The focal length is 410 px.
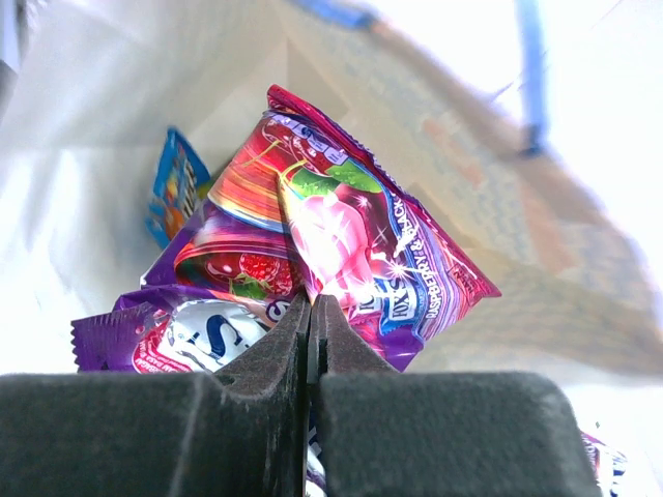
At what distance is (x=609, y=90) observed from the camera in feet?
2.105

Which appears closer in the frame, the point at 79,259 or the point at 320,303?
the point at 320,303

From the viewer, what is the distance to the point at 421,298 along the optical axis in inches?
6.23

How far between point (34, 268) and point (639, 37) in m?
0.822

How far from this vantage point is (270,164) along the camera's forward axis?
15.1cm

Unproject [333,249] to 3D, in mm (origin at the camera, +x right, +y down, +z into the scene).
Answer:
(0, -1, 145)

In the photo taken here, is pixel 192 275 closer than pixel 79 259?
Yes

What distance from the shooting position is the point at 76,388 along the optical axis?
3.3 cm

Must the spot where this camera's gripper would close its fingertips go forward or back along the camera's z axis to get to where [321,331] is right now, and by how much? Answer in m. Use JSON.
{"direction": "back", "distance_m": 0.046}

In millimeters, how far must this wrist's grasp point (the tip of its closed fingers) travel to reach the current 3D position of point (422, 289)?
42

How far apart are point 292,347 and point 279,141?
0.090m

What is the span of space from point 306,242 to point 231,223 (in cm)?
2.8

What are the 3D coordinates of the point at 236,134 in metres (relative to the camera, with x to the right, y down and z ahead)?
(-0.099, -0.120, 0.418)

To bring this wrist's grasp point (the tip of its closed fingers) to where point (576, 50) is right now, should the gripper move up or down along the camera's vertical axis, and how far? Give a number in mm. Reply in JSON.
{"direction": "up", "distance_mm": 354}

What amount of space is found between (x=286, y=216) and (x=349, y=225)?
23 mm

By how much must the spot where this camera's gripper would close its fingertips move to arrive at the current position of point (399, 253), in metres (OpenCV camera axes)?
(0.032, -0.017, 0.009)

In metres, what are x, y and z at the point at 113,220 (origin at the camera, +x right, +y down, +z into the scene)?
(-0.184, -0.025, 0.339)

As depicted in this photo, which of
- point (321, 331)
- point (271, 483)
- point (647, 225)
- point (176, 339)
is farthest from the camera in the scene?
point (647, 225)

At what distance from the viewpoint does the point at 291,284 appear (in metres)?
0.143

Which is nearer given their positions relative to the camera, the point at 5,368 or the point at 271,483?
the point at 271,483

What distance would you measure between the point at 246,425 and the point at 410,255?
12.5cm

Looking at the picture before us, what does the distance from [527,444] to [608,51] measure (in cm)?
81.4

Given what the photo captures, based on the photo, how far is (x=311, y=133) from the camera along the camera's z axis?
0.533 feet

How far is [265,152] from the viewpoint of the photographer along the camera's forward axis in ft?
0.499

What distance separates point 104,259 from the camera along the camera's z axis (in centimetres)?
32.5

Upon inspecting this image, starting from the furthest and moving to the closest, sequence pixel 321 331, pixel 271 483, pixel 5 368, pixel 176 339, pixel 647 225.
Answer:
pixel 647 225
pixel 5 368
pixel 176 339
pixel 321 331
pixel 271 483

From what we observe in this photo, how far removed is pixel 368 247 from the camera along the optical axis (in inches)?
6.01
